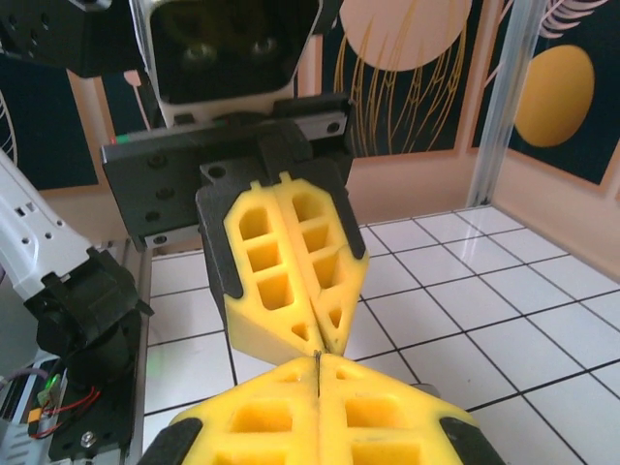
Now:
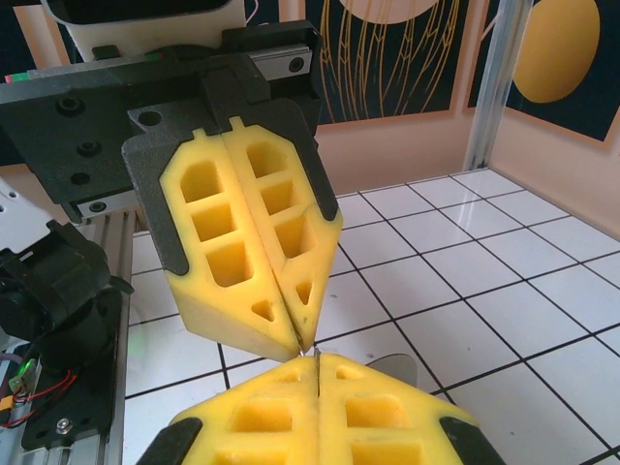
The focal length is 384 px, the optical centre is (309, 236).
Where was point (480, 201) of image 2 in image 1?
[482, 238]
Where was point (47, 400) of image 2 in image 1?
[73, 414]
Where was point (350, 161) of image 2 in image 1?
[358, 195]
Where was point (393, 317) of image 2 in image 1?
[397, 347]
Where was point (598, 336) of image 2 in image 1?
[593, 373]
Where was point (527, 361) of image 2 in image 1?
[524, 395]
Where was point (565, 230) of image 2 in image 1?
[563, 268]
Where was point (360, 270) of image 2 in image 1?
[367, 301]
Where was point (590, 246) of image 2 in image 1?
[587, 285]
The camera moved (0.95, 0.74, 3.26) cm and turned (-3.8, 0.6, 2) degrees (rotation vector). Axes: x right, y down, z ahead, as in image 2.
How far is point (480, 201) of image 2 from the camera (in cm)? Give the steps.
Match in image 1: (482, 238)
Lens distortion: small
Without the rotation = (482, 238) rotated by (3.8, -0.6, -2) degrees = (477, 207)
Parallax in y = 207 - 201 = 6 px, too small to triangulate
Depth ~ 68.6 cm
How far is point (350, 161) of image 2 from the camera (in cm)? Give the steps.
Match in image 1: (358, 195)
Lens distortion: small
Without the rotation = (358, 195) rotated by (3.8, -0.6, -2) degrees = (352, 167)
Parallax in y = 167 - 161 = 6 px, too small to triangulate
Depth ~ 76.1 cm
